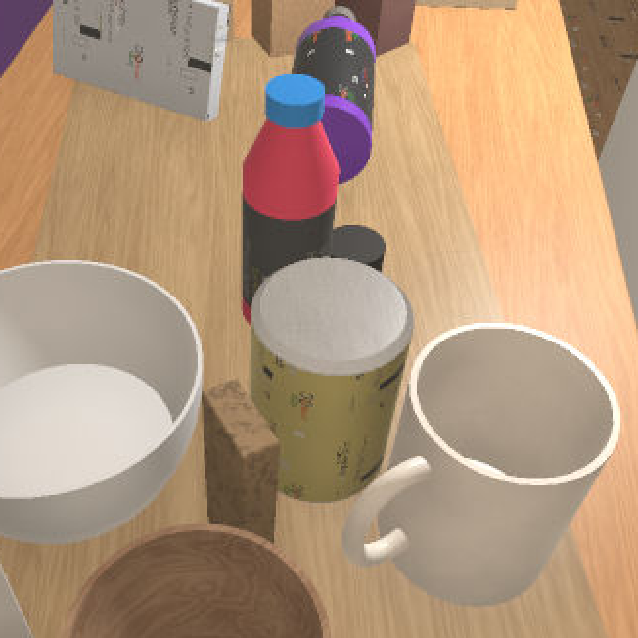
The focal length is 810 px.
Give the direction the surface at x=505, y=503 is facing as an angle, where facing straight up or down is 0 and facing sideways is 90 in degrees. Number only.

90

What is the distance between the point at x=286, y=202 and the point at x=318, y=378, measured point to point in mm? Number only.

121

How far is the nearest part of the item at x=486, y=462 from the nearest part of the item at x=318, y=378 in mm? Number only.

7

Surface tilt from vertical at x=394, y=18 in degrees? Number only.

0

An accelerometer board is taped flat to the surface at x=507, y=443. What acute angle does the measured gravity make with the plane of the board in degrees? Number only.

0

